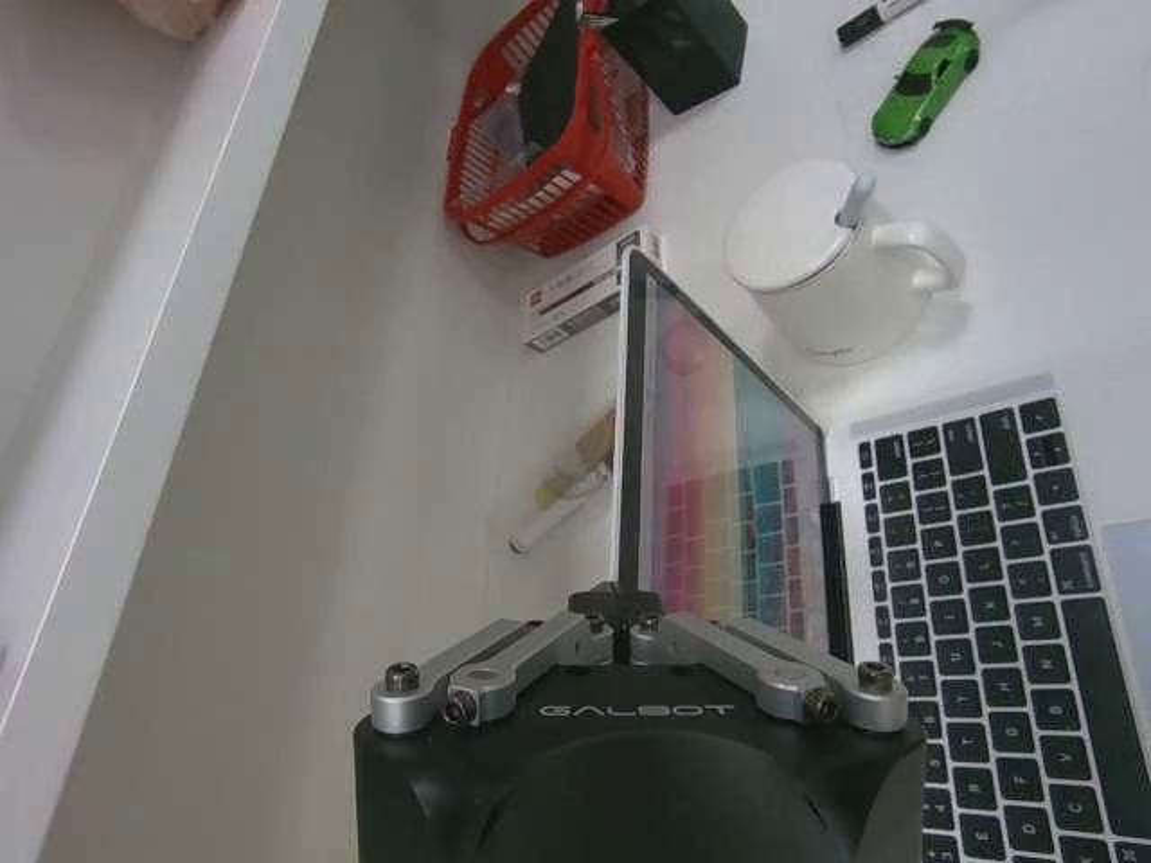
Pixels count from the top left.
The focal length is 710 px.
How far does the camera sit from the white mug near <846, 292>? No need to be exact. 38 cm
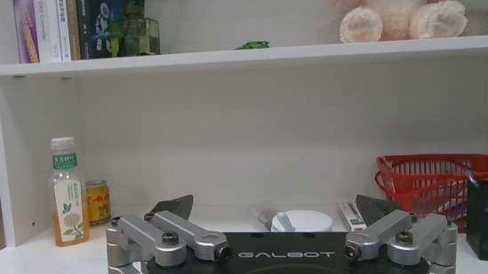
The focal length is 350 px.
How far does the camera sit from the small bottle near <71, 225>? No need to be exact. 66 cm
